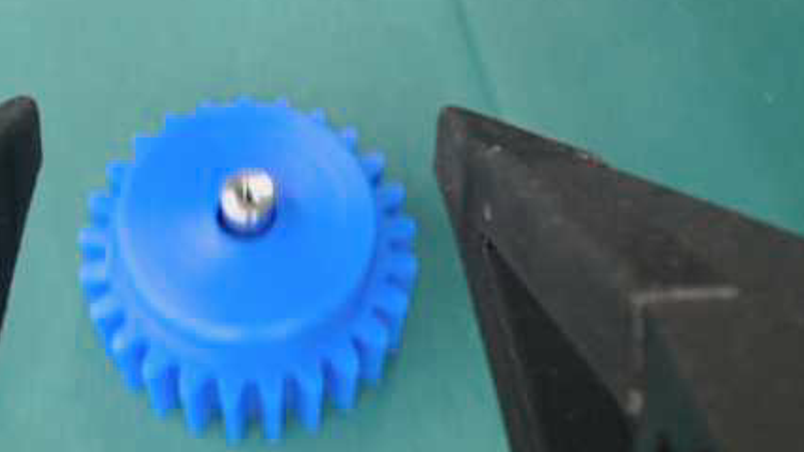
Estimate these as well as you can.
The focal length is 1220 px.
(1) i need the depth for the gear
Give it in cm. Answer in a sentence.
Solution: I'd estimate 26.4cm.
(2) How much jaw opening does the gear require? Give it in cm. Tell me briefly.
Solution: Best guess: 7.8cm.
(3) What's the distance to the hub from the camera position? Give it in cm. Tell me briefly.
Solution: Close to 26.9cm.
